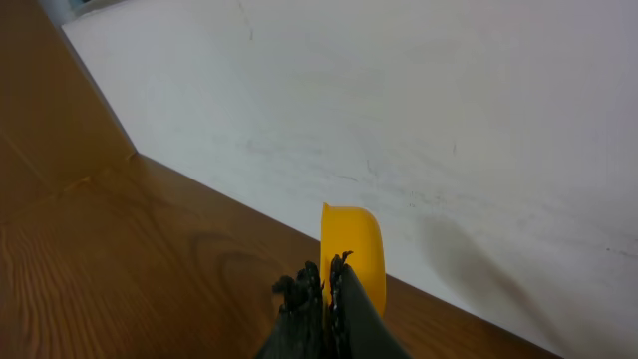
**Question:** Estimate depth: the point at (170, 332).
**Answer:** 16.0 inches or so.

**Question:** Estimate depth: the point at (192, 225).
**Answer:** 22.8 inches or so.

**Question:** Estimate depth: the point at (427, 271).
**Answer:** 13.6 inches or so.

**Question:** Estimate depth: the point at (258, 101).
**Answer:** 14.8 inches or so.

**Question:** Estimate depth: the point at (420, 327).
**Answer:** 13.3 inches or so.

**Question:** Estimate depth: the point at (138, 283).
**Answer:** 19.2 inches or so.

